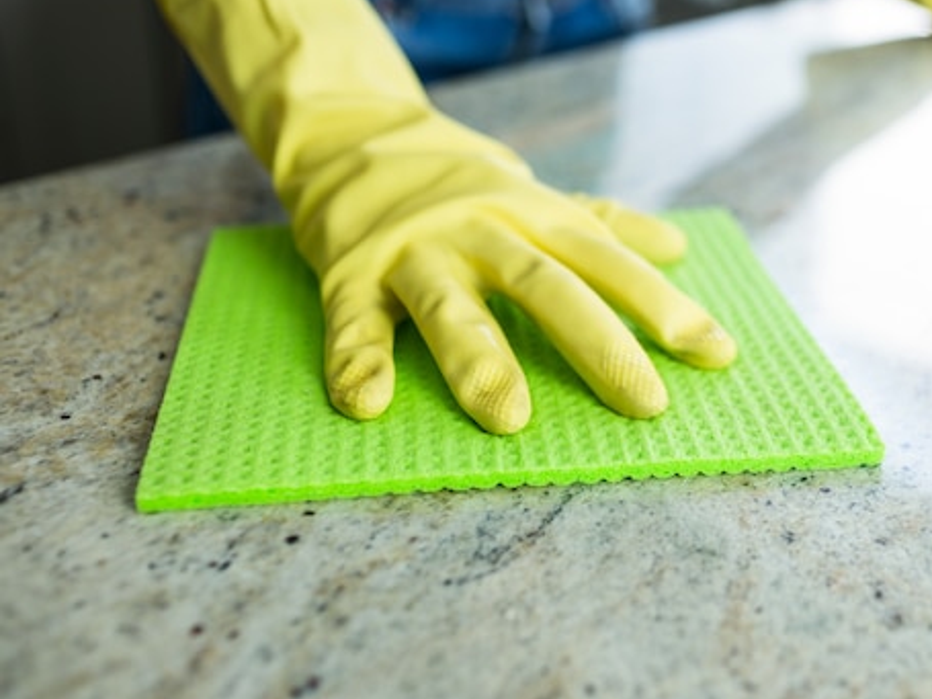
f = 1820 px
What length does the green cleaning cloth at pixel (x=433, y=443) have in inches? My estimate is 7.5 inches.
